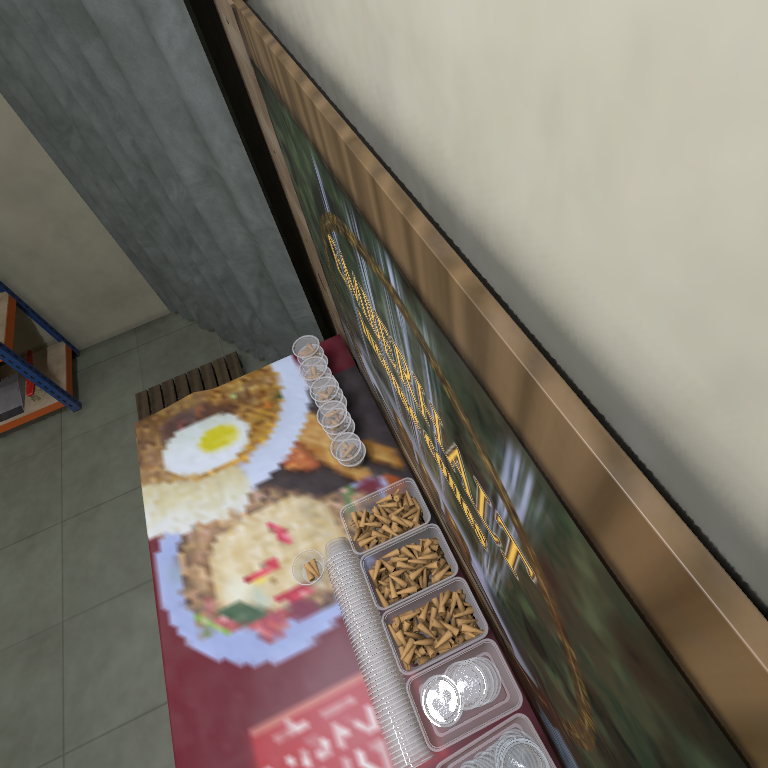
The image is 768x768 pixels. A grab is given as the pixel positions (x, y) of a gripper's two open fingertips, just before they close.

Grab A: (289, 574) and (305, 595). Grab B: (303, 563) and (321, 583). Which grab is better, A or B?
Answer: B

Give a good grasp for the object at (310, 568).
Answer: [[301, 576], [324, 566]]

